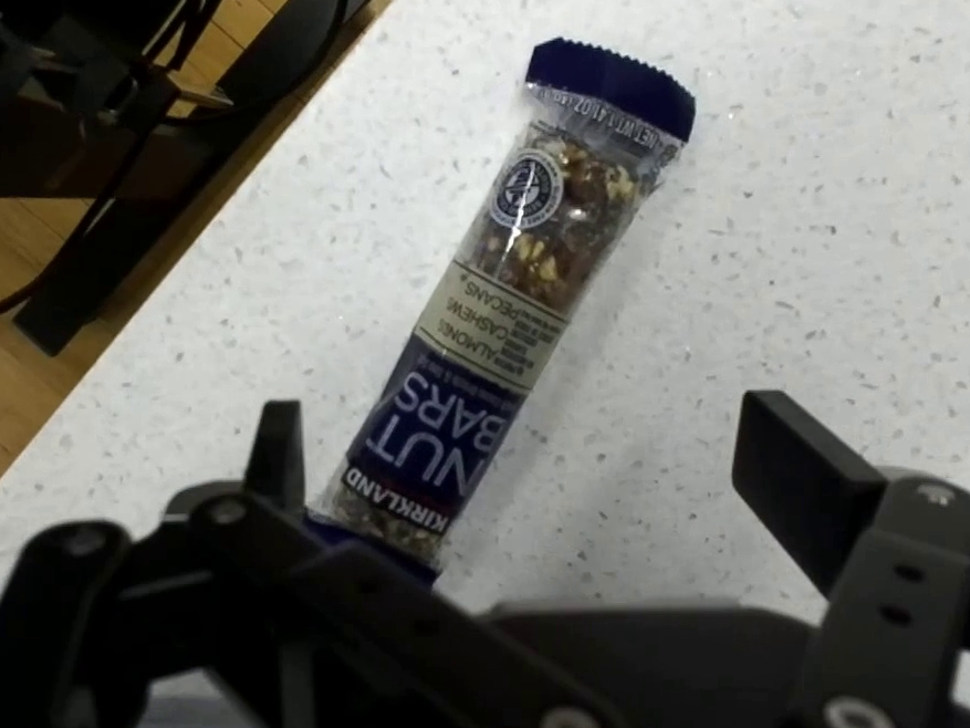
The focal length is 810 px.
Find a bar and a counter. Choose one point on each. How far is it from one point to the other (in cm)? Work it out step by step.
Bar: pixel (494, 345), depth ≈ 21.0 cm
Counter: pixel (871, 224), depth ≈ 22.1 cm
Offset in the image plane ≈ 10.9 cm
Depth offset = 22.1 - 21.0 = 1.1 cm
Total distance = √(offset in the image plane² + depth offset²) = √(10.9² + 1.1²) = 11.0 cm
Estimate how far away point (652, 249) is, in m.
0.225
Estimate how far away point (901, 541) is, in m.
0.100
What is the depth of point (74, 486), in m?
0.240
